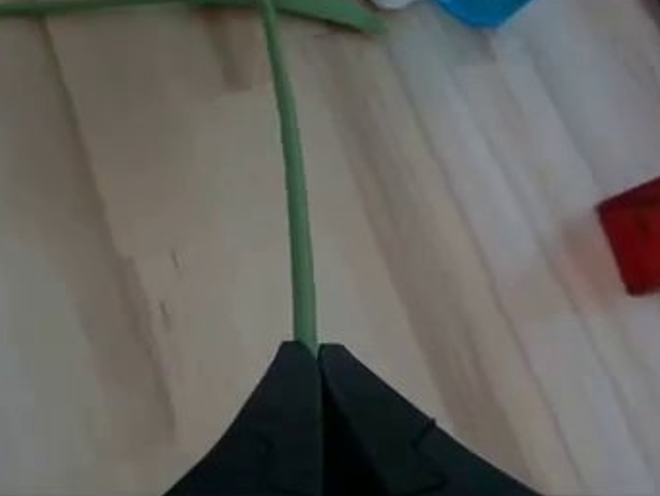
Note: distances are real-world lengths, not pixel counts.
The distance separating the point at [564, 66] and the point at [204, 254] is roughly 10 in.
Seen from the camera, the point at [647, 270] lies at a depth of 13 in.
Looking at the point at [589, 37] and the point at [39, 328], what sits nearer the lens is the point at [39, 328].
As for the point at [624, 150] and the point at [612, 475], the farther away is the point at [624, 150].
The photo places the point at [564, 66] at a depth of 15 in.
The camera is separated from the point at [204, 254] by 10 in.
